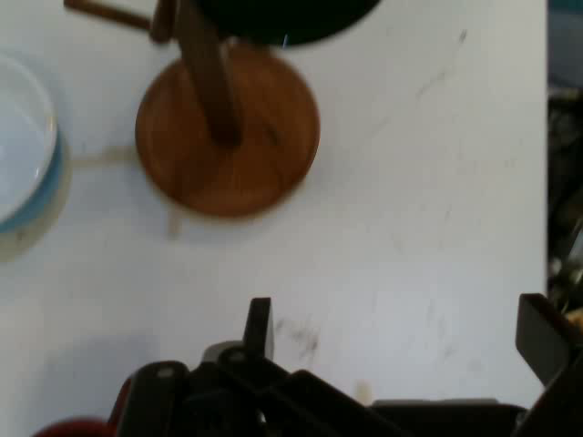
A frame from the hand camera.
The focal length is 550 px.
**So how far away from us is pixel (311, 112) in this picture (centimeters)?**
~46.0 cm.

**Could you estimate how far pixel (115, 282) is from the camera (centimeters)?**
~43.0 cm.

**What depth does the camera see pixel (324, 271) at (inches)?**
~16.6 in.

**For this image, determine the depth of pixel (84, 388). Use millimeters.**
~408 mm.

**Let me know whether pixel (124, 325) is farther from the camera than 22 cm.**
Yep.

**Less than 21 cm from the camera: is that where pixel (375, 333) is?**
Nope.

